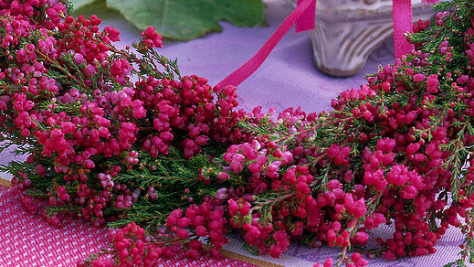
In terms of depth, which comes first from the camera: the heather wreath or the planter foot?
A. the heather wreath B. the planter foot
A.

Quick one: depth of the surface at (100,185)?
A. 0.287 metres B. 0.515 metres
B.

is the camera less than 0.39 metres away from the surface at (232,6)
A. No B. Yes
A.

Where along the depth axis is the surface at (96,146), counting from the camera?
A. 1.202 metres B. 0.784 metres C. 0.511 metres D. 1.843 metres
C.

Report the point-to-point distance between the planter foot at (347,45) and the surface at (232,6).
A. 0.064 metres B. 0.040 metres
A.

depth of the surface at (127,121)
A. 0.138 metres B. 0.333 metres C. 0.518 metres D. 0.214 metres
C.

